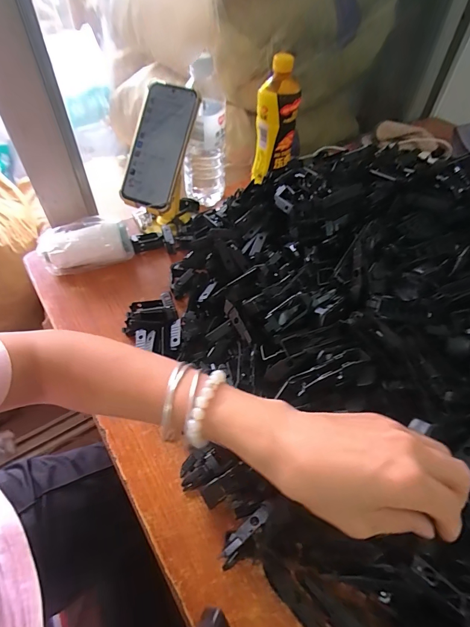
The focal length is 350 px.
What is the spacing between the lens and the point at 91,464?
454mm

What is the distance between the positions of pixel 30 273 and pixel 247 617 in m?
0.476

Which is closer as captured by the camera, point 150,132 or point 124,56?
point 150,132

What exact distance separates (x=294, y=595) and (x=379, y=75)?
1098 mm

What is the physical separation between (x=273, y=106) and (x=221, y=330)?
1.255 ft

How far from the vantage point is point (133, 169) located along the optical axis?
1.645 ft

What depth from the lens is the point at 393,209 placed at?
37.0 cm

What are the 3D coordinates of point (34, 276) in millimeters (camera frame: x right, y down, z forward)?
(-288, -53, 497)

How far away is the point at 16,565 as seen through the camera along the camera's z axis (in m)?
0.362

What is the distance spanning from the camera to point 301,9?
1.955 ft

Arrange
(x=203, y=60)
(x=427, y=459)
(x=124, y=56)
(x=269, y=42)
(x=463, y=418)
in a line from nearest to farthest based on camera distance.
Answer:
(x=427, y=459) → (x=463, y=418) → (x=203, y=60) → (x=269, y=42) → (x=124, y=56)

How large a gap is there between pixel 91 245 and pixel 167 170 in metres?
0.149

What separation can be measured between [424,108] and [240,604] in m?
1.083

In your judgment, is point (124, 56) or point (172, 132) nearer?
point (172, 132)

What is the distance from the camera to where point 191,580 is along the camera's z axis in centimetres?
28.1

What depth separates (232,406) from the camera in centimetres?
23.0

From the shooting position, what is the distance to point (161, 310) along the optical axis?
43.3cm

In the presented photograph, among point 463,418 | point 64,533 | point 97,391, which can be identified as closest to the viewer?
point 97,391

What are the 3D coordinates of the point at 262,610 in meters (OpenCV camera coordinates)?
(0.021, 0.231, 0.270)

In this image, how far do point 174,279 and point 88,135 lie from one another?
1.094 metres

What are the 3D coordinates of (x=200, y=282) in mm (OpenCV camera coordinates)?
(-46, -42, 465)

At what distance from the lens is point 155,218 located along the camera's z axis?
564mm

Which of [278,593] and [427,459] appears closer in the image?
[427,459]
